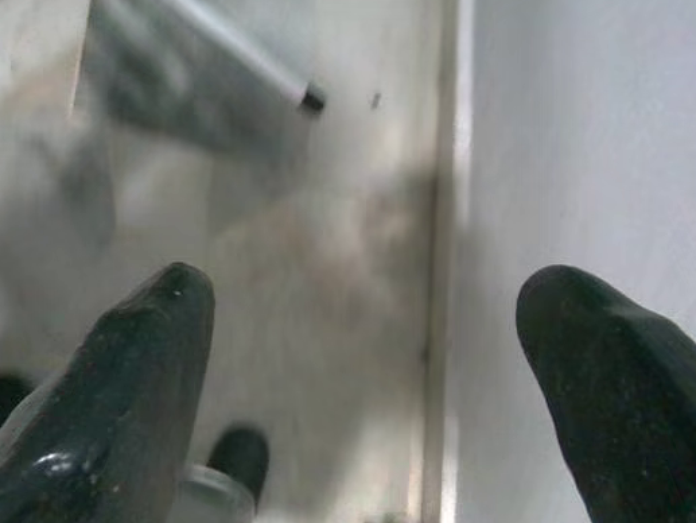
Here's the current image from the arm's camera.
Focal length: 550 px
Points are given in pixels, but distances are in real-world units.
- est. distance the spot at pixel (172, 339) to the spot at pixel (551, 372): 6.1 centimetres
- est. distance the spot at pixel (619, 491) to the spot at pixel (66, 193): 74.1 centimetres
- est. distance the spot at pixel (646, 313) to the spot at pixel (614, 449): 1.9 centimetres
